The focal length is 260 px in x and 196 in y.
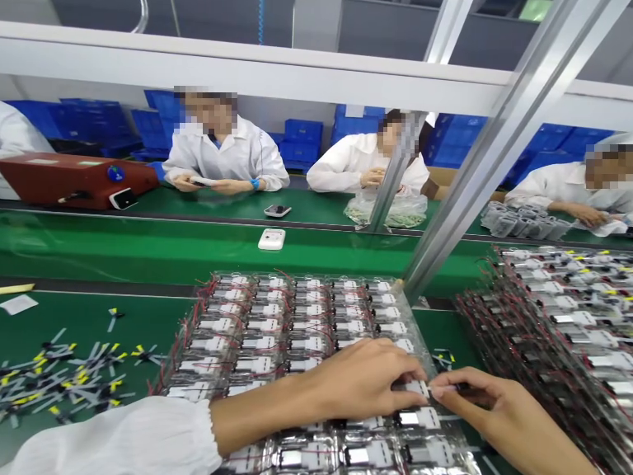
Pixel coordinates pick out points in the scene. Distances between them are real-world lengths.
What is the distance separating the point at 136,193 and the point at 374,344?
969 millimetres

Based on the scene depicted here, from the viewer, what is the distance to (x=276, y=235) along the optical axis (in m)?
0.714

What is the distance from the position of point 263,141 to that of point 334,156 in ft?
0.906

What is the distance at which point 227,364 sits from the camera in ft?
0.985

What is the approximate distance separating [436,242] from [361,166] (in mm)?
748

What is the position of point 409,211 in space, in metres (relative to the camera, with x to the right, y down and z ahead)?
(0.309, -0.114, 0.850)

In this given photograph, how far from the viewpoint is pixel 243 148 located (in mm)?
1007

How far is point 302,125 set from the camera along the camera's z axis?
11.471ft

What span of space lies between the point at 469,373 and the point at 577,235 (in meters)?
1.248

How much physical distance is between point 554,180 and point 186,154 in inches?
64.21

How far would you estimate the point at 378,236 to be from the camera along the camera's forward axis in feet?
2.735

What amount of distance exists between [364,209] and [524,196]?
921 millimetres

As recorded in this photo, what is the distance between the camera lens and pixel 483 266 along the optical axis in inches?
18.00

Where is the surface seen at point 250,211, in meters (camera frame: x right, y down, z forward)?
(-0.259, -0.137, 1.025)

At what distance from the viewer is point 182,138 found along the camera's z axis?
0.978m

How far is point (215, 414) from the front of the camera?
8.30 inches

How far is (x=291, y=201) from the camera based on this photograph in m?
1.055

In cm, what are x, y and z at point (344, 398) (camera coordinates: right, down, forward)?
(2.4, 18.3, 22.5)
